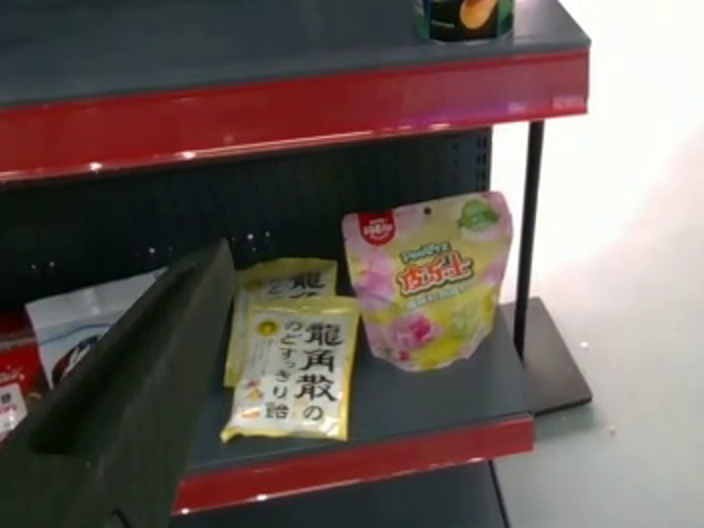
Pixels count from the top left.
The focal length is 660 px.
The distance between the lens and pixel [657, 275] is 1528 mm.
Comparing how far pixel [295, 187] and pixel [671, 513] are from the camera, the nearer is pixel [295, 187].
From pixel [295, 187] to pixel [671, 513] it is 883 mm.
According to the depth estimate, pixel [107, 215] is 841 mm from the camera.
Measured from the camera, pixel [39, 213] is 830 mm away.
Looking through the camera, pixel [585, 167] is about 1846 mm away.
